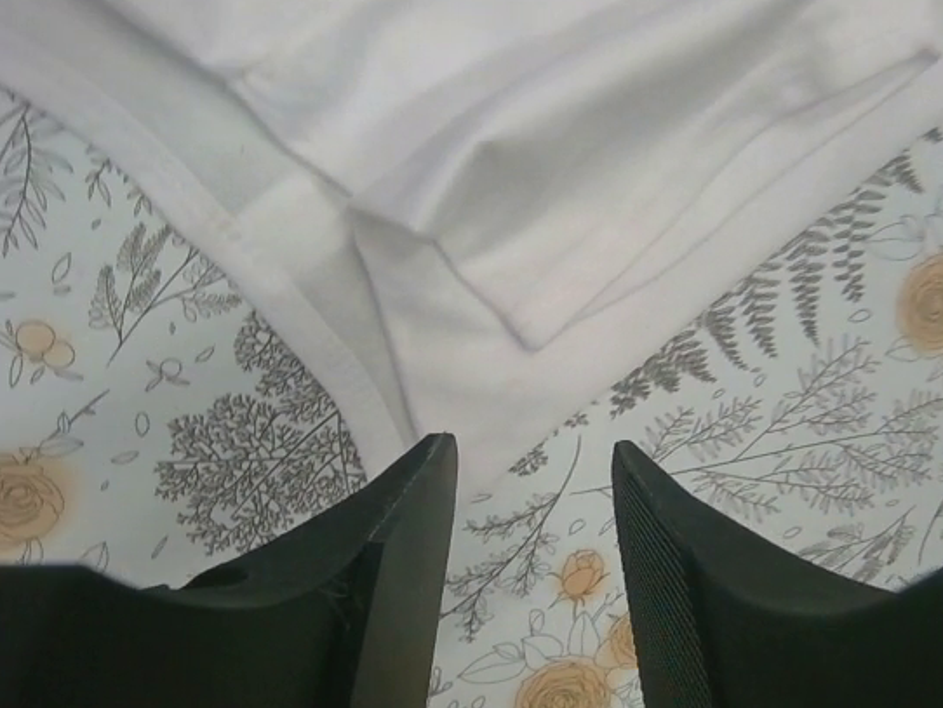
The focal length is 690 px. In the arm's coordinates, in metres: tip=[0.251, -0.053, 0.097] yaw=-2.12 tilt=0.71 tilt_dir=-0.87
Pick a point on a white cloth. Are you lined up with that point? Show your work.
White cloth: at (724, 89)
Where the gripper would land if lowered vertically: (468, 374)
Error right in the image ≈ 0.085 m
Error up in the image ≈ 0.092 m
Image right, in the arm's axes = (cos(yaw), sin(yaw)) = (cos(-2.12), sin(-2.12)) = (-0.522, -0.853)
Image up, in the arm's axes = (-sin(yaw), cos(yaw)) = (0.853, -0.522)
Move = error right * image right + error up * image up = 0.085 * (-0.522, -0.853) + 0.092 * (0.853, -0.522) = (0.034, -0.121) m
Target = tip + move = (0.251, -0.053) + (0.034, -0.121) = (0.285, -0.174) m
Distance to move = sqrt(0.034^2 + (-0.121)^2) = 0.126 m
Lined up (within 0.02 m)? 0.126 >= 0.02, so no
